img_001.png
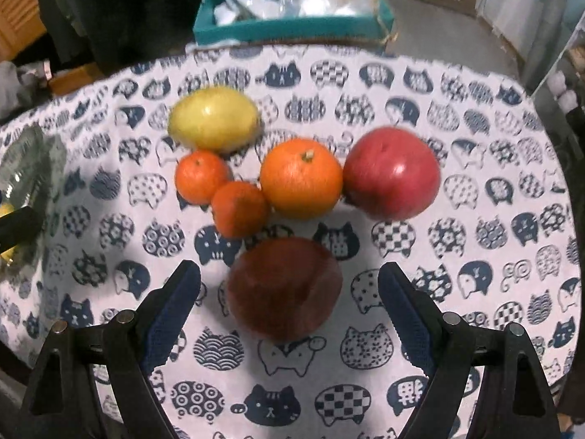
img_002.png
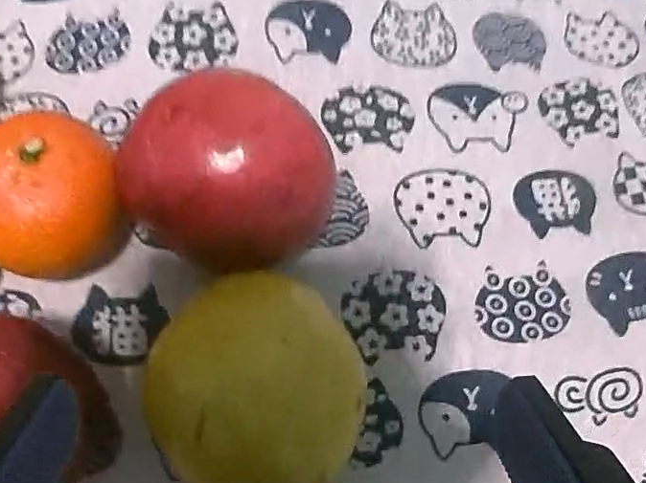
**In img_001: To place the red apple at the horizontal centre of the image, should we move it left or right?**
Left

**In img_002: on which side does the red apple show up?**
Left

